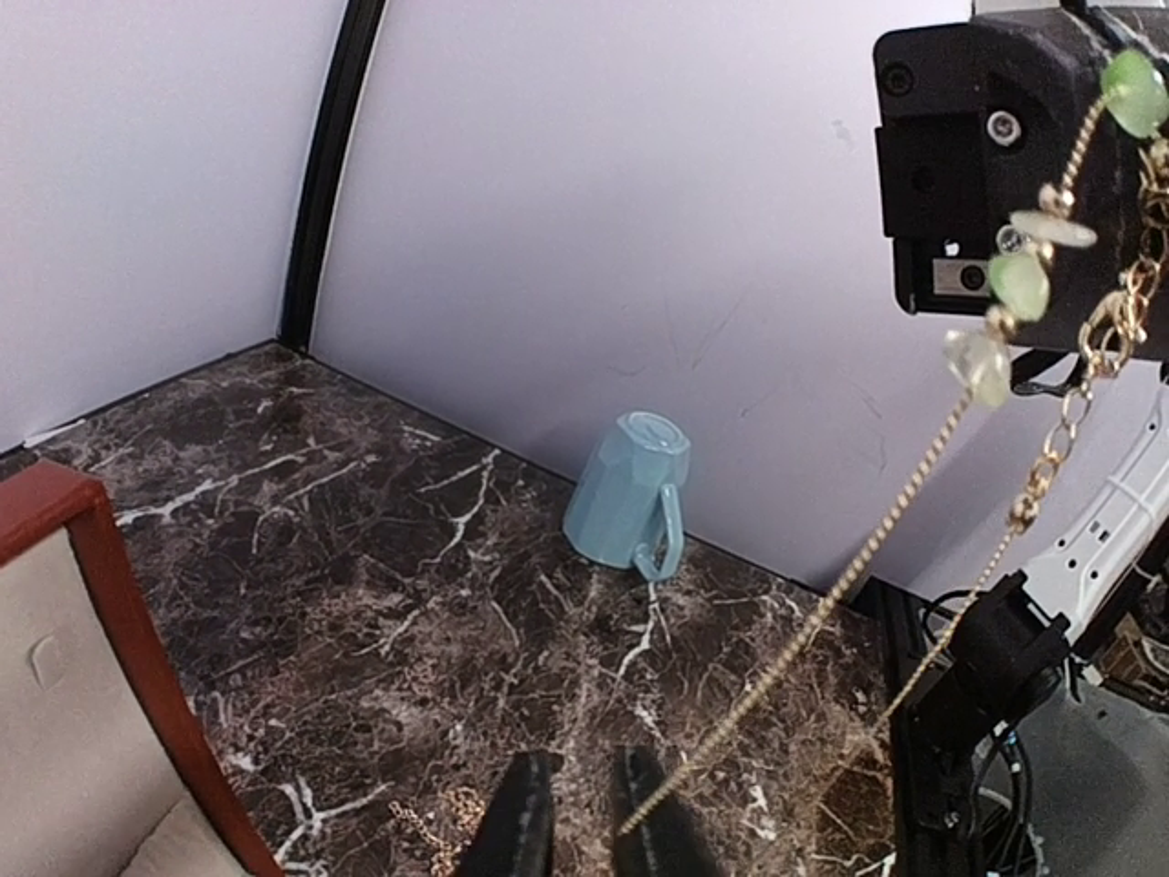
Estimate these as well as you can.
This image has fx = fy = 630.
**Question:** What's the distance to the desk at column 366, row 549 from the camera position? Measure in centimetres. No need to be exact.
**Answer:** 43 centimetres

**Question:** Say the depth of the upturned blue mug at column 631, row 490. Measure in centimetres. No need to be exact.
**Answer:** 47 centimetres

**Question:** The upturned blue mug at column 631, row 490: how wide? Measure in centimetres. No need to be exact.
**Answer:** 9 centimetres

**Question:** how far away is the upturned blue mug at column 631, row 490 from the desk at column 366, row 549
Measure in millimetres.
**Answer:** 201 millimetres

